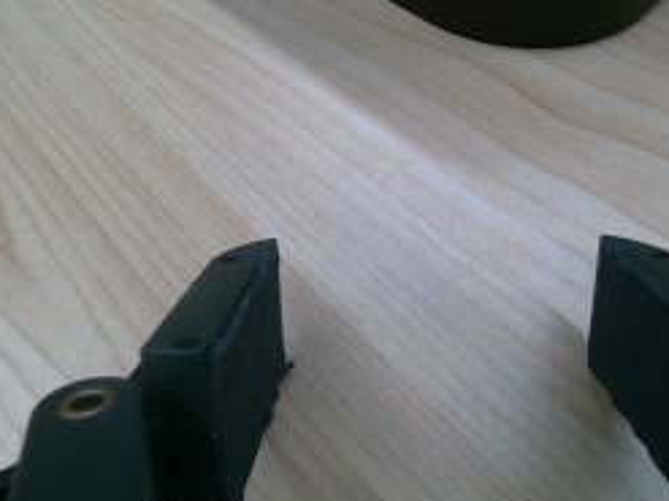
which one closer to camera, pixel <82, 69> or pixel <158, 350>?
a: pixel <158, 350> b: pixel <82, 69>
a
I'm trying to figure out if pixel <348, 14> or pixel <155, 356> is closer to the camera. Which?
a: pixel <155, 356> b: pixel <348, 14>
a
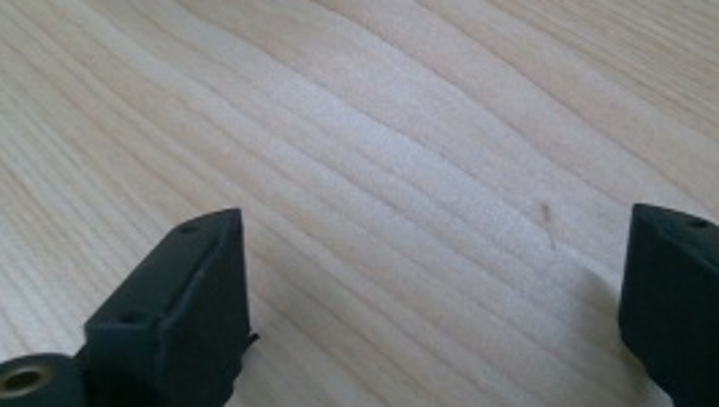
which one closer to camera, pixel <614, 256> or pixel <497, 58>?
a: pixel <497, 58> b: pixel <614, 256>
b
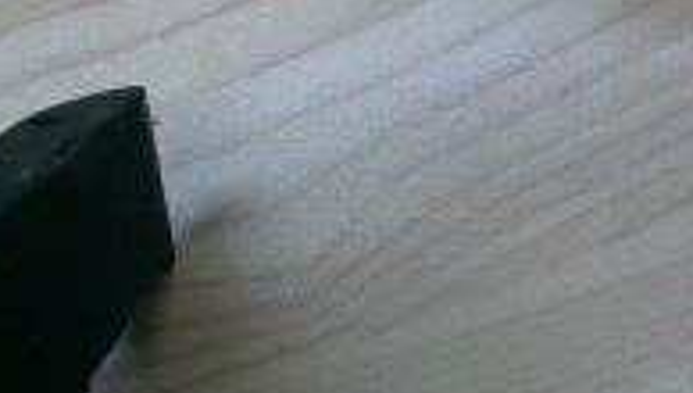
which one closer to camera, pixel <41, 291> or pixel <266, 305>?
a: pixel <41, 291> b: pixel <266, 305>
a
